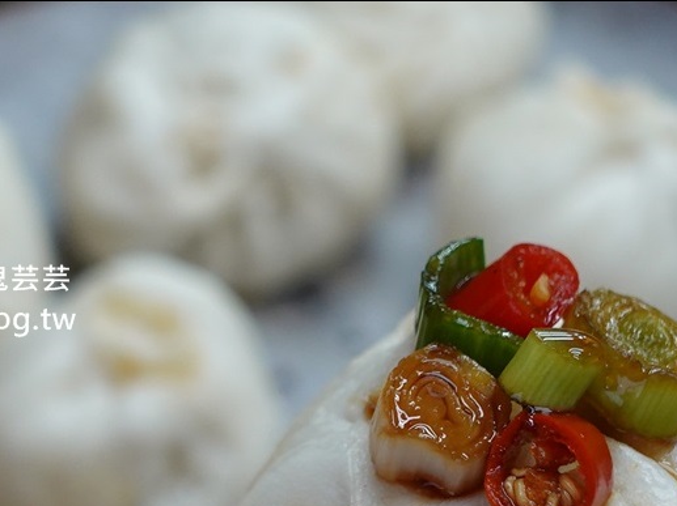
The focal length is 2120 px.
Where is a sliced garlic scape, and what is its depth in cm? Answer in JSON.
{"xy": [436, 420], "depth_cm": 18.0}
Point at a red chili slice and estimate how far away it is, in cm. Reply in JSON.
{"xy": [548, 476], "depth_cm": 17.9}
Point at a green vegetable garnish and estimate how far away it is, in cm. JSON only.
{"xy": [644, 365], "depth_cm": 18.1}
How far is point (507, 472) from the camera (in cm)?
18.0
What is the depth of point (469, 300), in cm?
18.8
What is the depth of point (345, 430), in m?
0.195
